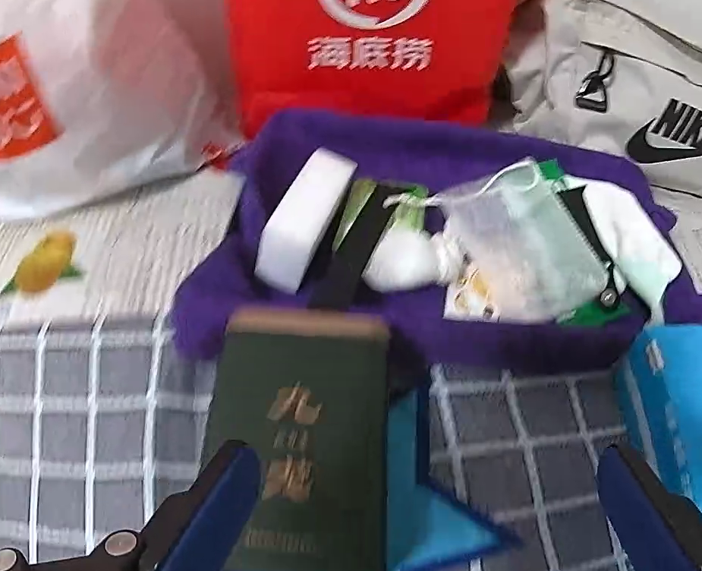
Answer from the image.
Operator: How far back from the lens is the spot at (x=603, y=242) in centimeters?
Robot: 29.3
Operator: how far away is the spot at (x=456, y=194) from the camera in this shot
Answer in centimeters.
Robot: 30.9
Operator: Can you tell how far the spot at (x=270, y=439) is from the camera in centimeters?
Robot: 18.1
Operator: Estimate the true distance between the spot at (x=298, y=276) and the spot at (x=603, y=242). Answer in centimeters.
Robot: 21.0
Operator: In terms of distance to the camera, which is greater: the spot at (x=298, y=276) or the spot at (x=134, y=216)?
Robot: spot at (x=134, y=216)
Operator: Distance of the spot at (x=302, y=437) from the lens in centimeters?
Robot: 18.2
